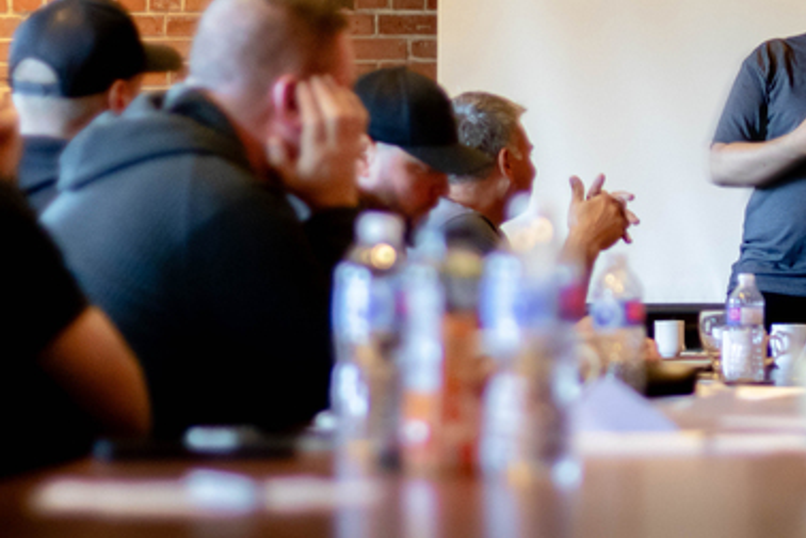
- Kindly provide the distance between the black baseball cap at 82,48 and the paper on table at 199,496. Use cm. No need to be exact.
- about 129 cm
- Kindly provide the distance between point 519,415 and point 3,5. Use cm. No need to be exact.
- about 318 cm
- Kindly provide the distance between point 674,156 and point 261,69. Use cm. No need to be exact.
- about 187 cm
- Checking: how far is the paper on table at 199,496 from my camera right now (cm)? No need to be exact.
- about 161 cm
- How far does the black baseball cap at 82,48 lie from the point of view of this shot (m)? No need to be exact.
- about 2.74 m
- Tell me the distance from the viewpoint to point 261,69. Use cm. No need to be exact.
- about 231 cm
